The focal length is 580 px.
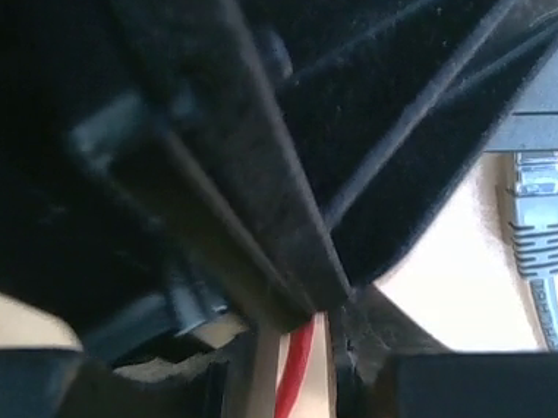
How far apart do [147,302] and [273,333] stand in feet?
0.082

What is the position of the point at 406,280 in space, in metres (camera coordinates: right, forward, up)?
(0.035, 0.158, -0.020)

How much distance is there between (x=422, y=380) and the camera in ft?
0.108

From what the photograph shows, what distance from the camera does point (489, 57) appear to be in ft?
0.274

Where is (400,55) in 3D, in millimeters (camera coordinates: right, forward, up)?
(15, 69, 19)

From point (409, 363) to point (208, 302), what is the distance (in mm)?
36

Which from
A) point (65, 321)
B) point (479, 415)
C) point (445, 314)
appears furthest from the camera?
point (445, 314)

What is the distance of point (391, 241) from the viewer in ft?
0.254

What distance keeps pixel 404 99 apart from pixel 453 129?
14 mm

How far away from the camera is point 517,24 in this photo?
0.082 meters

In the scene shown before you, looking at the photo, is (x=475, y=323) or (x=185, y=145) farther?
(x=475, y=323)

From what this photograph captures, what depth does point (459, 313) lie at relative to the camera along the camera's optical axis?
16.0 cm

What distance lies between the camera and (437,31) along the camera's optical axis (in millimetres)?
70

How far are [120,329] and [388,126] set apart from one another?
3.9cm

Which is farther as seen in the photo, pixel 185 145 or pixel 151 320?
pixel 151 320

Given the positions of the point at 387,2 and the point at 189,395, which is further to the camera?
the point at 387,2

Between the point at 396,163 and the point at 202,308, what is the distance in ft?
0.108

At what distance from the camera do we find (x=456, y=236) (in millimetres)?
154

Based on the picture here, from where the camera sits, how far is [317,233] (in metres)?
0.065

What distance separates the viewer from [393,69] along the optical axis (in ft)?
0.227

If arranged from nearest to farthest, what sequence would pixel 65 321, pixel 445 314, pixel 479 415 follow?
pixel 479 415 < pixel 65 321 < pixel 445 314

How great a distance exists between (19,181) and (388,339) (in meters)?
0.053

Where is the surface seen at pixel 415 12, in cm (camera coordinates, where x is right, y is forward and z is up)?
(1.6, 6.7, 2.3)
